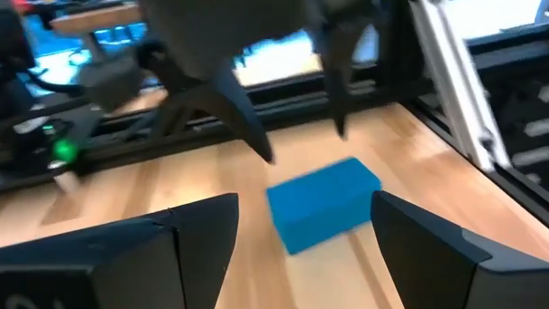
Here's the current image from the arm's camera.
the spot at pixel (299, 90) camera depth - 28.2 centimetres
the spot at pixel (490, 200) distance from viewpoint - 16.5 centimetres
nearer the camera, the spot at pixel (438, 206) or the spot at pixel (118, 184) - the spot at pixel (438, 206)
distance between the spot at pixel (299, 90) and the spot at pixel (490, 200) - 17.7 centimetres
